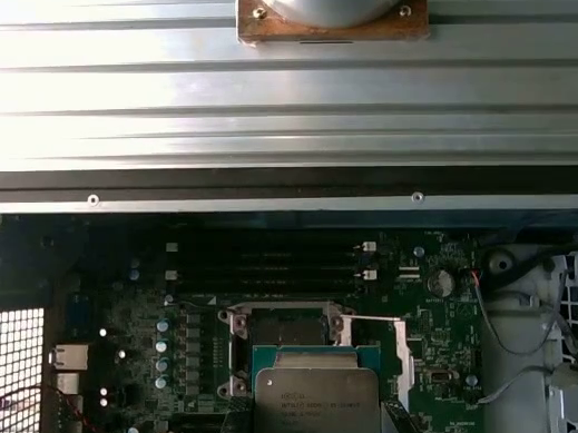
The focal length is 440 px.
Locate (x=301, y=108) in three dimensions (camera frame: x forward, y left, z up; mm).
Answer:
(366, -10, 88)

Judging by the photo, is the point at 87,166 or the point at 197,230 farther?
the point at 87,166

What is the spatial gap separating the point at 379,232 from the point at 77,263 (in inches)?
9.08

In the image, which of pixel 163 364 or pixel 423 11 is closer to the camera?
pixel 163 364

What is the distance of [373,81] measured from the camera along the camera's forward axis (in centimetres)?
36.8

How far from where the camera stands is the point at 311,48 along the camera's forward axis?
14.73 inches

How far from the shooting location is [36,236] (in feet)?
0.789

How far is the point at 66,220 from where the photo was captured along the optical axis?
0.269 meters

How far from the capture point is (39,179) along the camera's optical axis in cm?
19.0

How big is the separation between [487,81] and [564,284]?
0.565 feet

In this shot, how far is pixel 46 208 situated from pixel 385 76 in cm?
28.2

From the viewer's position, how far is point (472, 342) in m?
0.320

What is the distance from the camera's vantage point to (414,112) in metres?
0.364

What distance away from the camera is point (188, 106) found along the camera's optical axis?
36.8 cm

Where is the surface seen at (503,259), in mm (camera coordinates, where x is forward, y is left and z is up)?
(343, -168, -34)

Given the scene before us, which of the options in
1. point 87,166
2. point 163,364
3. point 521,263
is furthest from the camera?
point 87,166

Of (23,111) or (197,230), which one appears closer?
(197,230)

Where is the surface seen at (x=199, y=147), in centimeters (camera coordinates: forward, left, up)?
(36.3, 7.3, 5.6)

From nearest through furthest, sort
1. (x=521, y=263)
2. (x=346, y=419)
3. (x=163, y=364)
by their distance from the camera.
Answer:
(x=346, y=419) < (x=163, y=364) < (x=521, y=263)

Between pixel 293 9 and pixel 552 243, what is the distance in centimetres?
27.7

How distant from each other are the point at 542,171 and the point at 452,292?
160 millimetres

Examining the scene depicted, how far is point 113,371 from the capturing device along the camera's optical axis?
31.9 cm

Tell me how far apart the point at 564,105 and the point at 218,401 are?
0.360m
